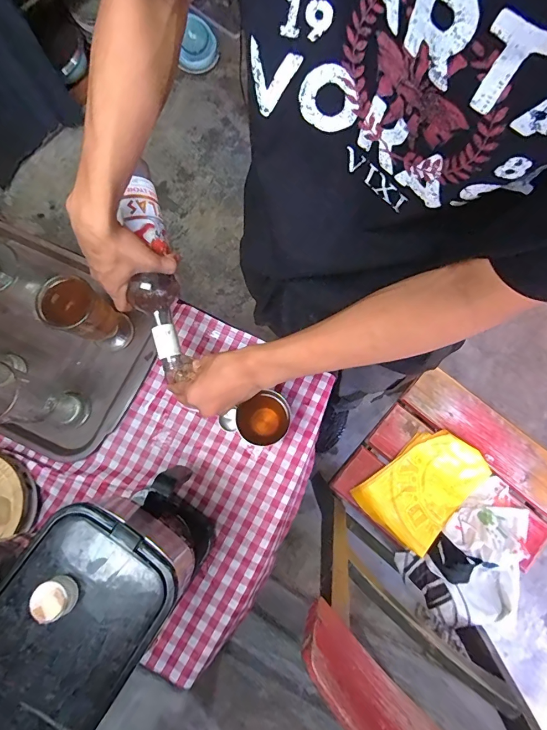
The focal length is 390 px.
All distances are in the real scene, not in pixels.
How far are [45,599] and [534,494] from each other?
2.967 feet

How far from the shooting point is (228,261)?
4.549ft

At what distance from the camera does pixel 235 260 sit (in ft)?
4.543

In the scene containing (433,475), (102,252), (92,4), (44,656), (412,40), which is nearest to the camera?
(412,40)

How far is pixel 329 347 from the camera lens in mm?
369

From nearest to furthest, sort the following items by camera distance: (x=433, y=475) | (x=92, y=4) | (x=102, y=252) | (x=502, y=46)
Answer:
(x=502, y=46), (x=102, y=252), (x=433, y=475), (x=92, y=4)

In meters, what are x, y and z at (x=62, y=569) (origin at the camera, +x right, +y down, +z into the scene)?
(-0.179, 0.173, 0.326)

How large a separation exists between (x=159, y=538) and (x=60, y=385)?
0.288 meters

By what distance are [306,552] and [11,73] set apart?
5.924 ft

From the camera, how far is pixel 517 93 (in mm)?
182

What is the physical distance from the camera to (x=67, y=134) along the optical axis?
1.485 m

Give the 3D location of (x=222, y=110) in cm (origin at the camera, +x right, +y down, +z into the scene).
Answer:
(-19.6, -98.7, 149.4)

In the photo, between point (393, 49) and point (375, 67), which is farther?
point (375, 67)

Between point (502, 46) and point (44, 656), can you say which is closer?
point (502, 46)

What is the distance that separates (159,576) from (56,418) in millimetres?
360

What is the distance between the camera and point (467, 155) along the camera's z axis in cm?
21.7

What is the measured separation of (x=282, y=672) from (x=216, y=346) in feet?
1.891

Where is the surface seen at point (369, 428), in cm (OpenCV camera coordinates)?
(31.1, 20.8, 125.3)

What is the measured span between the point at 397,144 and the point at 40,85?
164.4 cm

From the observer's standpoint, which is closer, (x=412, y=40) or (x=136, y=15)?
(x=412, y=40)

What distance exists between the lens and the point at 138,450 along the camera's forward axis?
59.2 centimetres

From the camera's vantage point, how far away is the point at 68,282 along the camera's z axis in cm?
51.1

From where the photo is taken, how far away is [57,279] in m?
0.501
